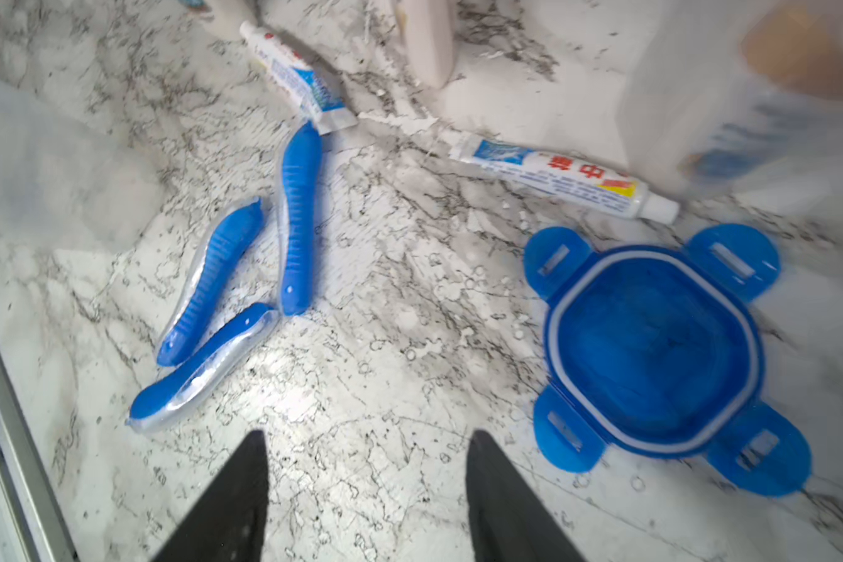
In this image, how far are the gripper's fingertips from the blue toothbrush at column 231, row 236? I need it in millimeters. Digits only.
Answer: 183
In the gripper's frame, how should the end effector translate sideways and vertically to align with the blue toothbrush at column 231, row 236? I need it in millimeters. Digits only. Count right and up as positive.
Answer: -85, -34
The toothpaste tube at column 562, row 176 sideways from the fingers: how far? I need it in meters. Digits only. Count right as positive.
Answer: 0.093
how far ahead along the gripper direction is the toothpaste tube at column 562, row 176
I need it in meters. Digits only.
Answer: 0.133
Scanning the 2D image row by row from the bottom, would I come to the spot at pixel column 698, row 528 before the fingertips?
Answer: yes
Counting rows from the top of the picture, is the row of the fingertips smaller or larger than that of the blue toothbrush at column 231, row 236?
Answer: larger
